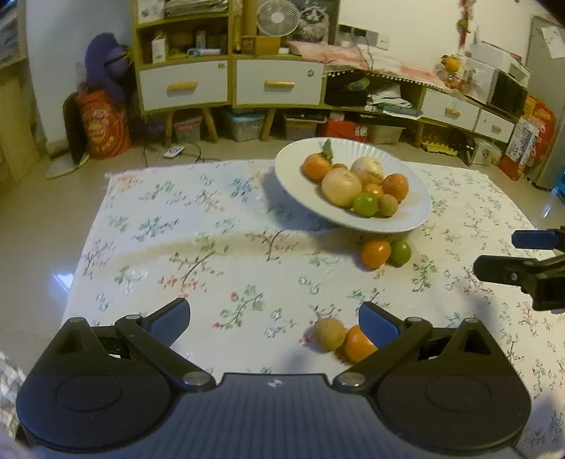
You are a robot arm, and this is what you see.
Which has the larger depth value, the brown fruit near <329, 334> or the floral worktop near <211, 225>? The floral worktop
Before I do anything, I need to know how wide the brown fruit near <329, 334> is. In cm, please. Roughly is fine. 3 centimetres
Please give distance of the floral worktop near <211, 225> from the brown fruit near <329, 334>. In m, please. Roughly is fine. 0.16 metres
